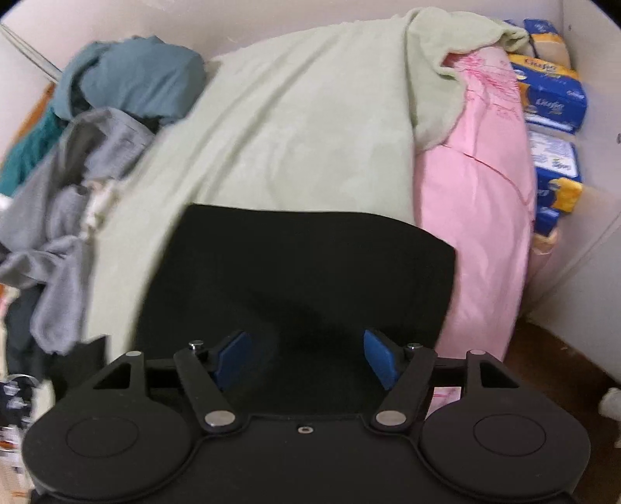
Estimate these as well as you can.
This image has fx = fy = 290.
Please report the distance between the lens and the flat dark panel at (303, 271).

9.1 inches or so.

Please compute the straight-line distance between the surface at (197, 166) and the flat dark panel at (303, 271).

My estimate is 10.3 inches.

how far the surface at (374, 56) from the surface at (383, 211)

About 10.5 inches, straight-line.

